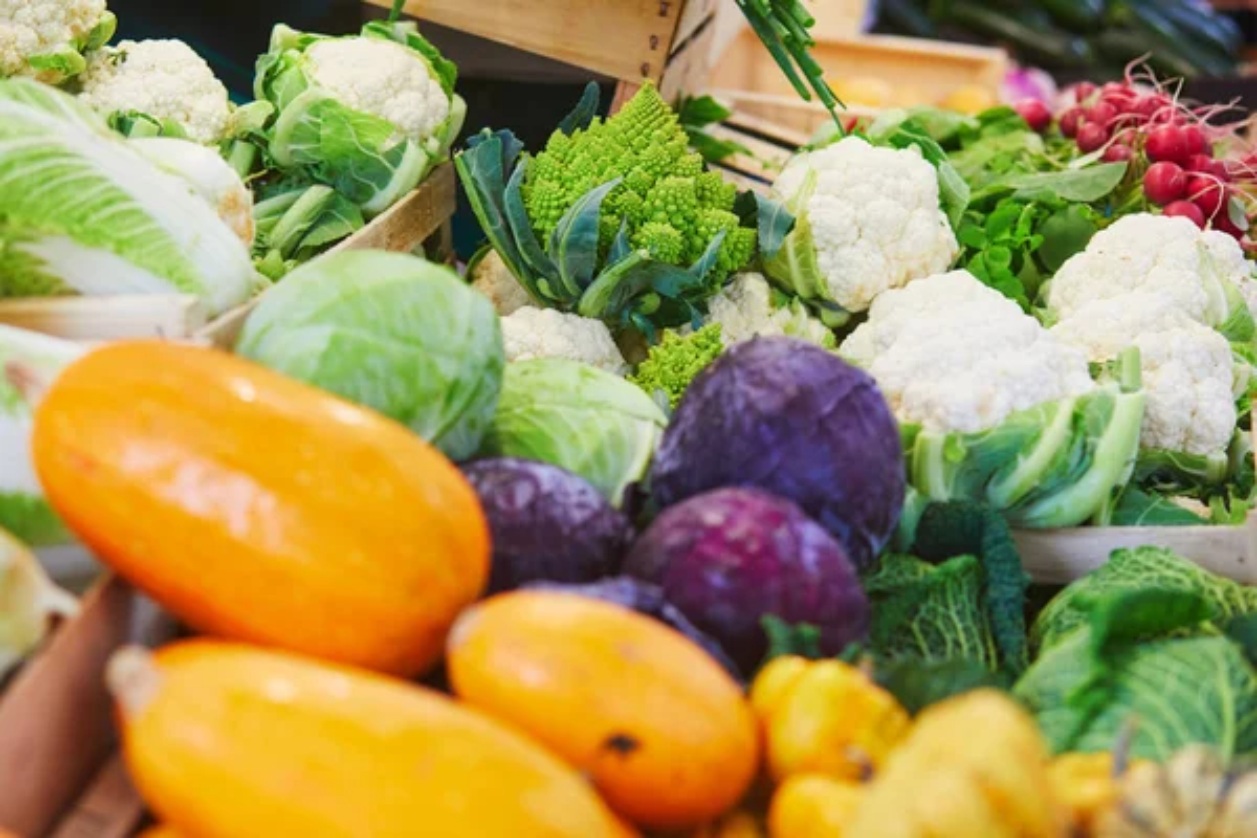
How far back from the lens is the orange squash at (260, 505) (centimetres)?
Approximately 89.0 cm.

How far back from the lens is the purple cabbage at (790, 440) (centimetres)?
Approximately 105.8 cm.

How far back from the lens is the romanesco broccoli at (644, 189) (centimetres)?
Approximately 138.7 cm.

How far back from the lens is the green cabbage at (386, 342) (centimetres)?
Approximately 104.9 cm.

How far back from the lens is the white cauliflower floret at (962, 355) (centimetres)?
Approximately 124.8 cm.

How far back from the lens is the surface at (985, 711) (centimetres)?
Approximately 81.3 cm.

